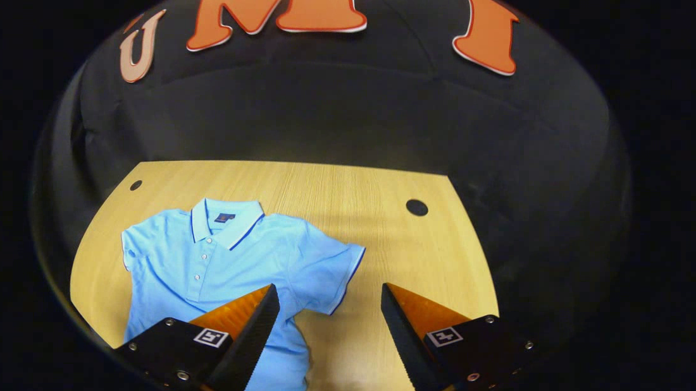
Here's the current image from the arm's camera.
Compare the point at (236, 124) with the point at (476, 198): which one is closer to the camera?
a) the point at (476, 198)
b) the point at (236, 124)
b) the point at (236, 124)
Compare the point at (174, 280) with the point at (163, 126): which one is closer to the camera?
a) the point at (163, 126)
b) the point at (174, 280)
b) the point at (174, 280)
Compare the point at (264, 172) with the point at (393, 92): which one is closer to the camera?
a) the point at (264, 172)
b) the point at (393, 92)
b) the point at (393, 92)
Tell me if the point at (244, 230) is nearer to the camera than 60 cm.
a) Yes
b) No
a) Yes
